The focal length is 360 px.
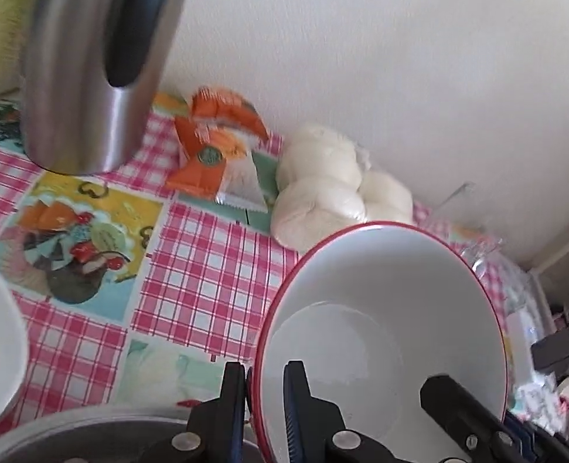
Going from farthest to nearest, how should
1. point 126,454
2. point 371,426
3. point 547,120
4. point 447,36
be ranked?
point 547,120 > point 447,36 > point 371,426 > point 126,454

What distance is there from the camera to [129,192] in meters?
0.291

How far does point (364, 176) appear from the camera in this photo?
0.359 m

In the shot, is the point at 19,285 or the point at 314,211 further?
the point at 314,211

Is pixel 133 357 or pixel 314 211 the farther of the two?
pixel 314 211

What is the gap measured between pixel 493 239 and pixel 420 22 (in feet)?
0.879

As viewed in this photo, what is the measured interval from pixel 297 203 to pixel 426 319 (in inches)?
6.52

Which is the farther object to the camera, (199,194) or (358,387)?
(199,194)

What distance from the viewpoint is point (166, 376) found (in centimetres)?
21.2

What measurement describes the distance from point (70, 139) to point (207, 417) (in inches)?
10.30

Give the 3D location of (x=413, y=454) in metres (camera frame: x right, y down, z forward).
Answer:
(0.062, 0.100, 0.135)

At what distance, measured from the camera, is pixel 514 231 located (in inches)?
23.83

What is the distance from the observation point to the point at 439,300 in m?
0.146

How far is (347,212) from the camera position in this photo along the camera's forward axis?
29.7cm

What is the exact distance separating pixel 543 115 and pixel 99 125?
0.580 m

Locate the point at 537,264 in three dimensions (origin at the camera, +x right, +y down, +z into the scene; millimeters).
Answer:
(562, 51, 653)

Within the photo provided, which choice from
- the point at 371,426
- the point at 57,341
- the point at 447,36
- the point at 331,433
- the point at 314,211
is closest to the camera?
the point at 331,433

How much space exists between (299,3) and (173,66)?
175mm

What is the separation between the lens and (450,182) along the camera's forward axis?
1.768ft

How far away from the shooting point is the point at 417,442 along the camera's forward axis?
0.139 meters

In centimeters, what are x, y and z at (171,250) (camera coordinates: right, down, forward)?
(-8.8, 1.4, 27.2)

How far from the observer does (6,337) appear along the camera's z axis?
0.431 ft

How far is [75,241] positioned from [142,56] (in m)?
0.144
